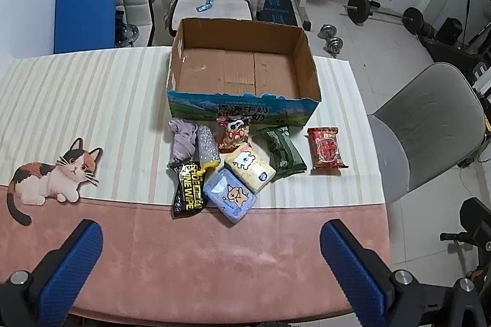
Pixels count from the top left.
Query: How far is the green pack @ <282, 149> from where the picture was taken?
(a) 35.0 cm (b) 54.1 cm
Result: (b) 54.1 cm
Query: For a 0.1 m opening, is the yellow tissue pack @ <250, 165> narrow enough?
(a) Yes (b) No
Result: (a) Yes
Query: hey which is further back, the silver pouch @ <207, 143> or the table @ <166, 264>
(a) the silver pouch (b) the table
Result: (a) the silver pouch
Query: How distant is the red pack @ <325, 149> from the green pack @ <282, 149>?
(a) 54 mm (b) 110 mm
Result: (b) 110 mm
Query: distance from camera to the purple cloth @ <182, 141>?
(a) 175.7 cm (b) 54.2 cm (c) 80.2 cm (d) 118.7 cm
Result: (b) 54.2 cm
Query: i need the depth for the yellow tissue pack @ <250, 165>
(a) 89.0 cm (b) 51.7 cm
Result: (b) 51.7 cm
